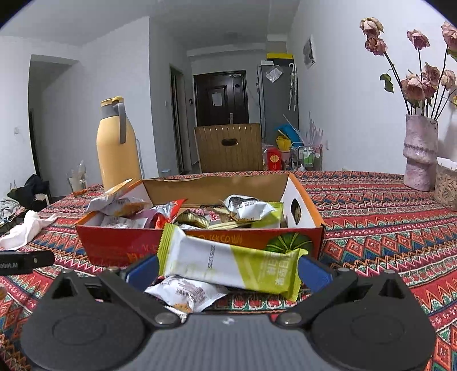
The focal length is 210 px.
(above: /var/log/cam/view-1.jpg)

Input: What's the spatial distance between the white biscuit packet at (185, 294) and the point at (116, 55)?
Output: The distance is about 11.0 feet.
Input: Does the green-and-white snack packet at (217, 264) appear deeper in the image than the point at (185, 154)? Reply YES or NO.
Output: NO.
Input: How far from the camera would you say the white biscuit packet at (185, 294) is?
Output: The white biscuit packet at (185, 294) sits about 0.6 feet away.
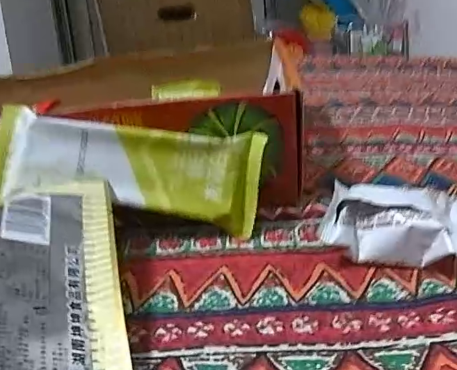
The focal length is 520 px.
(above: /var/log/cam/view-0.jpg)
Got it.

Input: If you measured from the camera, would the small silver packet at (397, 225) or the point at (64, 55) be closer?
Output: The small silver packet at (397, 225), it seems.
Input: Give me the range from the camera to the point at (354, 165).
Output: Depth: 1.2 feet.
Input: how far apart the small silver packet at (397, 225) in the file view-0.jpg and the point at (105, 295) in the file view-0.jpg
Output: Around 0.4 feet.
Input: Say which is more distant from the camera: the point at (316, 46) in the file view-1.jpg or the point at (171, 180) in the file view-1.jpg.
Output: The farther one is the point at (316, 46) in the file view-1.jpg.
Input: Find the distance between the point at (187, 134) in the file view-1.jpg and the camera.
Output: Maybe 13.2 feet.
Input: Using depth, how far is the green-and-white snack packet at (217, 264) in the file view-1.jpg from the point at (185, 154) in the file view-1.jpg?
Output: ~13.2 feet
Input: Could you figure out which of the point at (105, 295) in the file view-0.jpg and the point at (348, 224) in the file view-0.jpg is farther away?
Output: The farther one is the point at (348, 224) in the file view-0.jpg.
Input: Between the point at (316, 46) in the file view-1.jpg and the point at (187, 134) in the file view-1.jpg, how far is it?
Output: 9.9 feet
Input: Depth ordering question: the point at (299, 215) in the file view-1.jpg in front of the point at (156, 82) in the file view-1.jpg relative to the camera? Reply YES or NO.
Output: YES.
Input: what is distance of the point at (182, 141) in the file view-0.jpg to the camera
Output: 0.9 feet or so.
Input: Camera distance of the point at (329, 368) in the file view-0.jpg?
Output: Depth: 0.6 feet.
